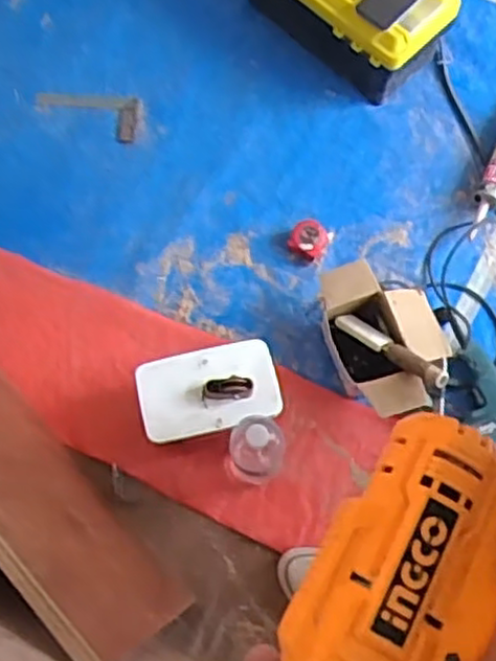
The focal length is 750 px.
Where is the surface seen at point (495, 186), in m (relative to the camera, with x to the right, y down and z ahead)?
(0.450, -0.261, 1.352)

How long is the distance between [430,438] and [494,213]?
1151 mm

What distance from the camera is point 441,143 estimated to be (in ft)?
4.583

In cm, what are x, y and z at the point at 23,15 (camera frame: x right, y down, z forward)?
(-43.8, -61.5, 144.3)

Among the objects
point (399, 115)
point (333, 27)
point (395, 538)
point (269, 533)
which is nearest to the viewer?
point (395, 538)

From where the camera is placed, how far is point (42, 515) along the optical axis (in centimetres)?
84.1

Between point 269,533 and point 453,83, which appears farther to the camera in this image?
point 453,83

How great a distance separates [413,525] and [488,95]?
4.429 feet

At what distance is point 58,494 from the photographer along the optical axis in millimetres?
971

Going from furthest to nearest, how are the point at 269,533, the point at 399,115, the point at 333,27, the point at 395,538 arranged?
the point at 399,115 > the point at 333,27 > the point at 269,533 > the point at 395,538

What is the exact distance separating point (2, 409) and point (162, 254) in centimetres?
41.9

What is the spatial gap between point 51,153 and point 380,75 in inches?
24.46

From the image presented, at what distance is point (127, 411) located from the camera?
1.244 metres

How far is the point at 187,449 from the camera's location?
48.52 inches

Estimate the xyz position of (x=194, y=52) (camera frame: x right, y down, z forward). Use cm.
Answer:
(-10.4, -53.9, 143.6)

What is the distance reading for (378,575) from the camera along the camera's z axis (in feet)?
0.930

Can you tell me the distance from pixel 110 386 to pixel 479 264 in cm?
68.4

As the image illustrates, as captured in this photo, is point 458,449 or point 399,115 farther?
point 399,115

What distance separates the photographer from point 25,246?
133.1 cm

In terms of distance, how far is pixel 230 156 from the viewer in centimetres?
140.4

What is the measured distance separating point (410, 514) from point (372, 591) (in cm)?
3.2

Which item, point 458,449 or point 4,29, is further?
point 4,29

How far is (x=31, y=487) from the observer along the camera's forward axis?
0.894m
